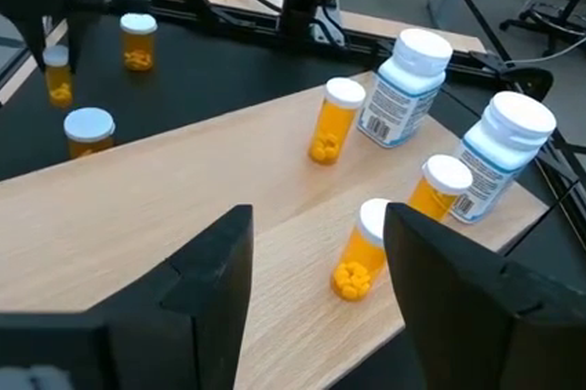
Suppose the round white cap at (x=87, y=121) gets nudged to the left in the picture; would it end up more centred?
no

Suppose the image is cut down the middle and the two halves trade places. Would the white bottle at (x=501, y=142) then sit in the right-hand half?
no

In a top-bottom mirrored copy of this photo, which side shows the round white cap at (x=87, y=121), left or right?
left

